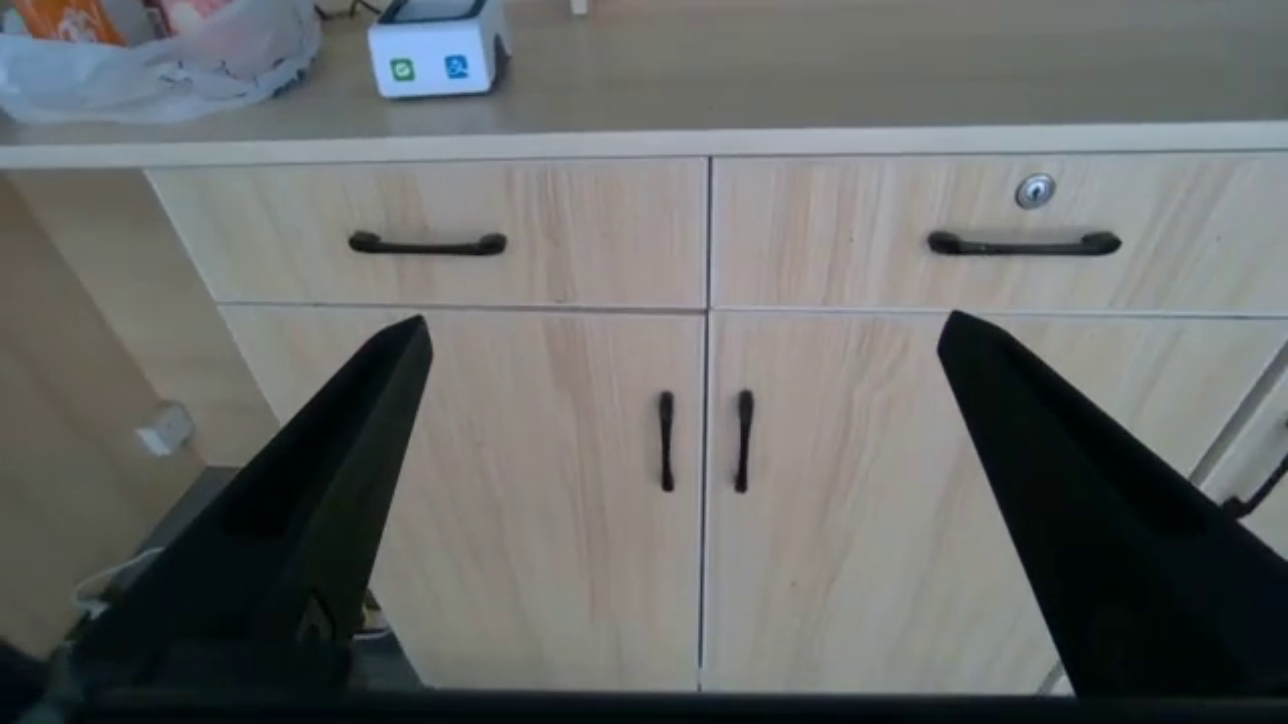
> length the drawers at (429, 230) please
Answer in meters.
It's 0.397 m long.
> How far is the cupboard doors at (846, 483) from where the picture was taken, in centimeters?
Estimated at 63.3 cm.
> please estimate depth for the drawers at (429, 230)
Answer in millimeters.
Maybe 481 mm.
